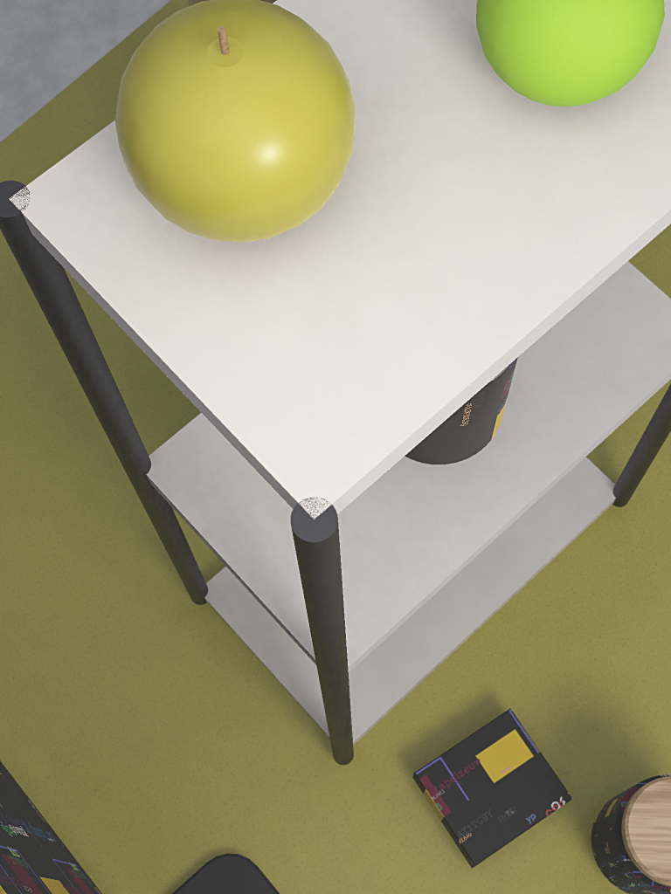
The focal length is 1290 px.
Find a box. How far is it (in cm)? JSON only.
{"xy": [491, 787], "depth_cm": 90.8}
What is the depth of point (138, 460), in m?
0.696
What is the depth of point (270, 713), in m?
0.960
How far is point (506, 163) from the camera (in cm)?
46.1
